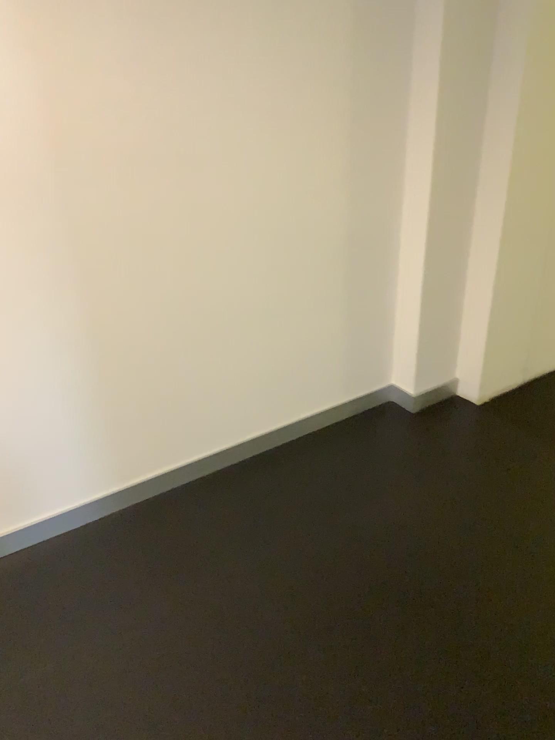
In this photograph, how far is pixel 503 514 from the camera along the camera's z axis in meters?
2.04

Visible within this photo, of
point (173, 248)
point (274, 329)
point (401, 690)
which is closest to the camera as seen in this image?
point (401, 690)

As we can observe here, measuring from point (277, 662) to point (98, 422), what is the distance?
90cm

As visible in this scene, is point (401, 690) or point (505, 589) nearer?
point (401, 690)

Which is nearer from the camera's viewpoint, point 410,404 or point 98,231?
point 98,231

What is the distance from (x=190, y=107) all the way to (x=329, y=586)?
4.68 feet

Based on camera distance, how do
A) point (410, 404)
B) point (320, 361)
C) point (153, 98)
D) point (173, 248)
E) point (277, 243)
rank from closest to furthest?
point (153, 98)
point (173, 248)
point (277, 243)
point (320, 361)
point (410, 404)

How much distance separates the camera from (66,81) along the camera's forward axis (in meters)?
1.55

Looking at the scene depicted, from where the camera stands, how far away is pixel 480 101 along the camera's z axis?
84.9 inches

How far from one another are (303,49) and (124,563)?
1.65m

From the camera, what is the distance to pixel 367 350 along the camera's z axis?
253cm

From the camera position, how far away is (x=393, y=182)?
2.22 metres

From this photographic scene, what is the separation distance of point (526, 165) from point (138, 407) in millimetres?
1614

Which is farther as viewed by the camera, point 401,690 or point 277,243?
point 277,243

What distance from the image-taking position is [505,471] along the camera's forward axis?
224cm

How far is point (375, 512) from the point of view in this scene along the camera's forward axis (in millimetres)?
2078

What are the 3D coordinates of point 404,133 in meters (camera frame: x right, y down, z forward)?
(0.44, -0.81, 2.14)

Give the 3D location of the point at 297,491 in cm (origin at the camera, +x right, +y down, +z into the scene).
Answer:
(7, 44, 219)

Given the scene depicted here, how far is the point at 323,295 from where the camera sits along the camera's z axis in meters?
2.28

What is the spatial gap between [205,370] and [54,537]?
2.39 feet

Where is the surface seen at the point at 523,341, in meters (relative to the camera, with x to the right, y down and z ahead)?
(1.04, -0.11, 2.64)

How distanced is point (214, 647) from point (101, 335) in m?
0.94

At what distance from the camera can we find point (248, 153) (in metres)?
1.89
